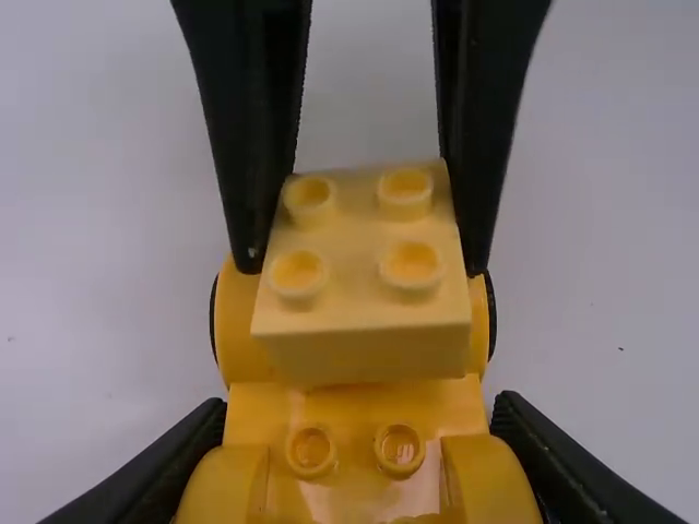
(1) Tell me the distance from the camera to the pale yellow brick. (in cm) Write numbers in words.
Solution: Seven centimetres.
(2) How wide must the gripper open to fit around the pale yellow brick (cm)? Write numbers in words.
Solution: Three centimetres.
